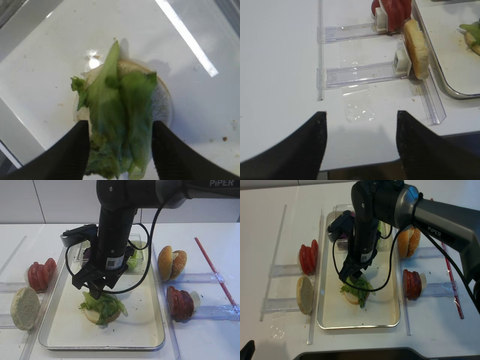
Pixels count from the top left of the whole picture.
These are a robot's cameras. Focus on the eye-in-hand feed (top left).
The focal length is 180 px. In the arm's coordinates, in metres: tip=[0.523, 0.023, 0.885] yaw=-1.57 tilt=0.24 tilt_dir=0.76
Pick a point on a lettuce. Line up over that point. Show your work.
Lettuce: pixel (120, 113)
Spot straight below the gripper: (122, 128)
Gap right in the image ≈ -0.003 m
Gap up in the image ≈ 0.010 m
Image right, in the arm's axes = (cos(yaw), sin(yaw)) = (cos(-1.57), sin(-1.57)) = (0.001, -1.000)
Image up, in the arm's axes = (-sin(yaw), cos(yaw)) = (1.000, 0.001)
Move = gap right × image right + gap up × image up = -0.003 × (0.001, -1.000) + 0.010 × (1.000, 0.001) = (0.010, 0.003) m
New position = tip + move = (0.523, 0.023) + (0.010, 0.003) = (0.533, 0.026) m
Distance to move = √(0.010² + 0.003²) = 0.010 m
Already lined up (within 0.02 m)? 0.010 < 0.02, so yes
